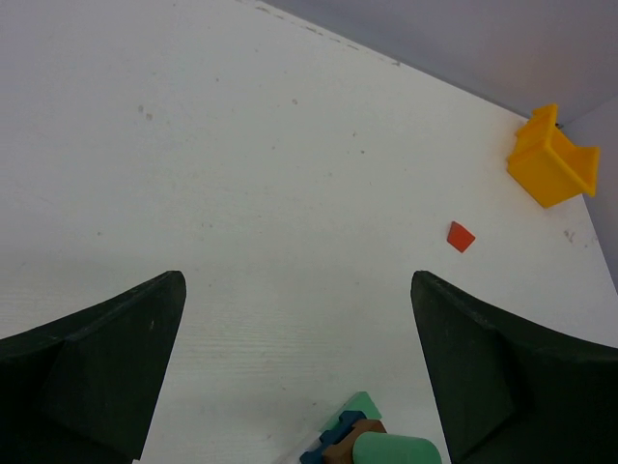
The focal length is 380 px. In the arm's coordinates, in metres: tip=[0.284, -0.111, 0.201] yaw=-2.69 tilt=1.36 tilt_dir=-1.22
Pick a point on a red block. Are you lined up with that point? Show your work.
Red block: at (460, 237)
Where the gripper would land if lowered vertically: (195, 369)
Gap right in the picture: about 0.325 m
Gap up in the picture: about 0.193 m
Picture right, in the arm's axes = (cos(yaw), sin(yaw)) = (cos(-2.69), sin(-2.69)) = (-0.900, -0.436)
Picture up, in the arm's axes = (-sin(yaw), cos(yaw)) = (0.436, -0.900)
Move = gap right * picture right + gap up * picture up = 0.325 * (-0.900, -0.436) + 0.193 * (0.436, -0.900) = (-0.208, -0.315) m
Target = tip + move = (0.284, -0.111) + (-0.208, -0.315) = (0.076, -0.426) m
Distance to move = sqrt((-0.208)^2 + (-0.315)^2) = 0.377 m
Lined up (within 0.02 m)? 0.377 >= 0.02, so no
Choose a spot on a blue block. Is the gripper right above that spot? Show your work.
Blue block: at (331, 437)
Where the gripper would land if lowered vertically: (195, 369)
Gap right in the picture: about 0.116 m
Gap up in the picture: about -0.050 m
Picture right, in the arm's axes = (cos(yaw), sin(yaw)) = (cos(-2.69), sin(-2.69)) = (-0.900, -0.436)
Picture up, in the arm's axes = (-sin(yaw), cos(yaw)) = (0.436, -0.900)
Move = gap right * picture right + gap up * picture up = 0.116 * (-0.900, -0.436) + (-0.050) * (0.436, -0.900) = (-0.126, -0.006) m
Target = tip + move = (0.284, -0.111) + (-0.126, -0.006) = (0.158, -0.117) m
Distance to move = sqrt((-0.126)^2 + (-0.006)^2) = 0.126 m
Lined up (within 0.02 m)? 0.126 >= 0.02, so no
